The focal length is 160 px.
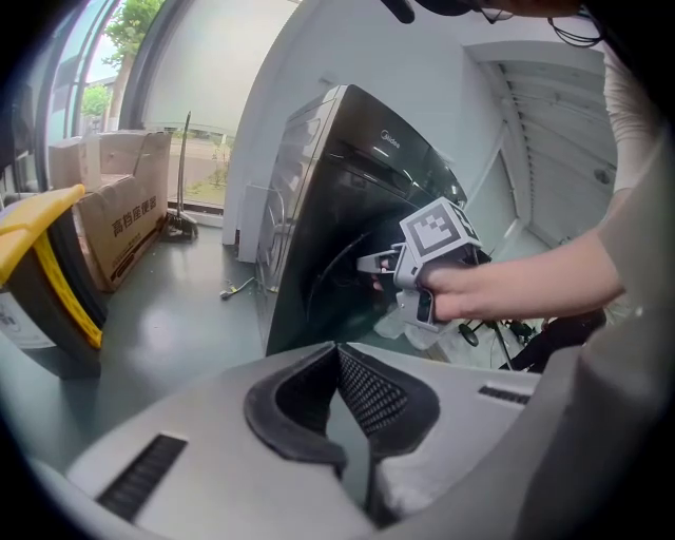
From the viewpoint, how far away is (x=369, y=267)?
0.264 meters

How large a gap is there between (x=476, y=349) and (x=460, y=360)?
0.689 m

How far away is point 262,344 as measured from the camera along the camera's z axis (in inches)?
24.57

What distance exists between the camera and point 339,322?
23.98 inches

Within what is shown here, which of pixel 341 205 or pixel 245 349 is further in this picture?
pixel 245 349

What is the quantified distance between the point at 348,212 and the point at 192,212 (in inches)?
57.15

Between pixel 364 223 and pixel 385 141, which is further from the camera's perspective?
pixel 364 223

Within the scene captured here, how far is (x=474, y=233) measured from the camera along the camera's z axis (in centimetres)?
16.5

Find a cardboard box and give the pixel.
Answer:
(122, 216)

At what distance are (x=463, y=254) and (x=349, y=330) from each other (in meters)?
0.652

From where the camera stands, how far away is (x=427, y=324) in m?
0.188

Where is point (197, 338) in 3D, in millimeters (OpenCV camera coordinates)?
(-596, 309, 519)

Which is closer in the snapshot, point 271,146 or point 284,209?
point 284,209

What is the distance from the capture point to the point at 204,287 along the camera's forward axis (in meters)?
0.708

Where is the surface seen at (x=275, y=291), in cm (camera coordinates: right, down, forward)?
(-15.6, 6.5, 38.8)

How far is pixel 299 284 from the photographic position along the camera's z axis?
37.9cm

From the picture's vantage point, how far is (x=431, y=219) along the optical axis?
173mm

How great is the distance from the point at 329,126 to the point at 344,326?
664 millimetres
